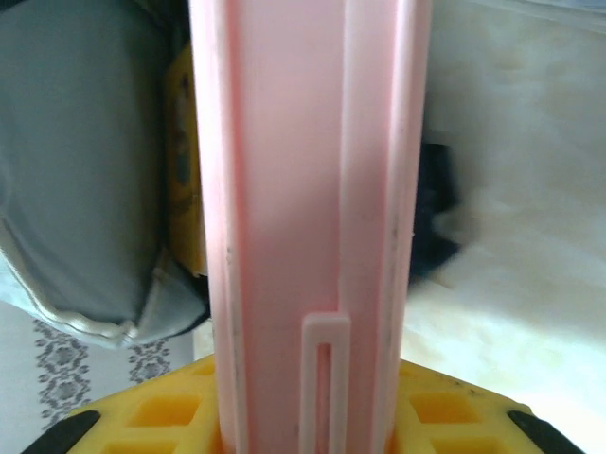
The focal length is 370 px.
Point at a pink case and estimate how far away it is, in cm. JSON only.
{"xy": [310, 85], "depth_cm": 5.0}
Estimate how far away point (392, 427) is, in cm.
6.0
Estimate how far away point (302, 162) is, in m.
0.051
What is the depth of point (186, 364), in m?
0.705
